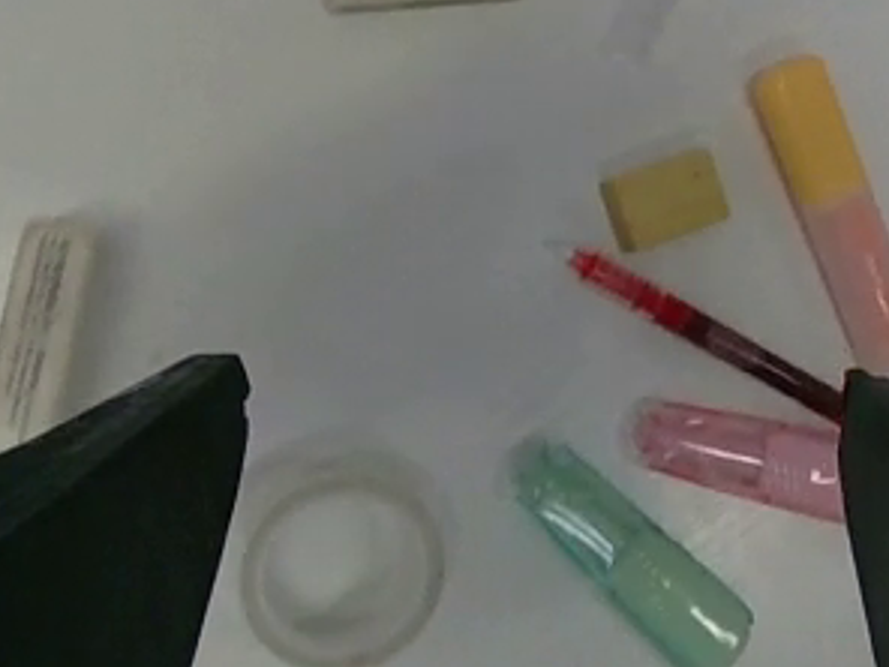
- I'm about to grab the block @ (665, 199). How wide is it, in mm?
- About 22 mm.
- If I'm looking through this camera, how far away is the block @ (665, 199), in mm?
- About 337 mm.
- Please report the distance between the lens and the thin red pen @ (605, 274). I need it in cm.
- About 33.5 cm.
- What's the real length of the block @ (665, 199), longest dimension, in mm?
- About 34 mm.
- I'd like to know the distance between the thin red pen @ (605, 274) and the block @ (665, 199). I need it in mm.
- About 27 mm.
